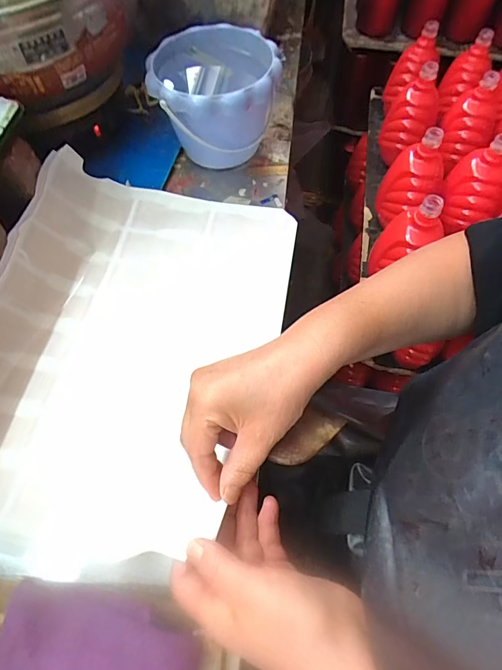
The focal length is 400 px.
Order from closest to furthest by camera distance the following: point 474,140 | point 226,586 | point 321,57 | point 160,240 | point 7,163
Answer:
point 226,586
point 7,163
point 160,240
point 474,140
point 321,57

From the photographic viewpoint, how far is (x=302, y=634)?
0.719ft

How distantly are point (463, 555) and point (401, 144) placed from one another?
741mm

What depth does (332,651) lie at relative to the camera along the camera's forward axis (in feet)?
0.706

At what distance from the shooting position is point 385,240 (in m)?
0.606

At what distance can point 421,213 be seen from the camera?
1.692 feet

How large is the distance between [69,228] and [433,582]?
462 mm

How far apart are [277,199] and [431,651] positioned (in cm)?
45.8

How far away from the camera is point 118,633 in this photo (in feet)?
0.840

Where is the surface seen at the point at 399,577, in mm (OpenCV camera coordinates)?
(76, 124, 203)

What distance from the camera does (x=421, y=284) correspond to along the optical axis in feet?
1.061

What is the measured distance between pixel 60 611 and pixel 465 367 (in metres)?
0.301

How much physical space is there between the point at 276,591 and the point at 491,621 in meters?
0.110

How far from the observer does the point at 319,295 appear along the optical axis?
1184 millimetres

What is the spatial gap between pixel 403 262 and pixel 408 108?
1.678 feet

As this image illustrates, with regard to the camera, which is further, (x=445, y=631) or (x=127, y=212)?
(x=127, y=212)

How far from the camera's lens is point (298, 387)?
27.1 cm

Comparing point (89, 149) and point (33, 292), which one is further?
point (89, 149)

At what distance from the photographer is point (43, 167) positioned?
0.443m

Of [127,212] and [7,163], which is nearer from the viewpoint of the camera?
[7,163]

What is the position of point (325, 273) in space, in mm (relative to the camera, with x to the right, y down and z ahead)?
(217, -178, 1156)

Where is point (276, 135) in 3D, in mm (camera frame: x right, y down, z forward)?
(36, -284, 567)

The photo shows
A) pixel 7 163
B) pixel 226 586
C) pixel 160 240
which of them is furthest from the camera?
pixel 160 240
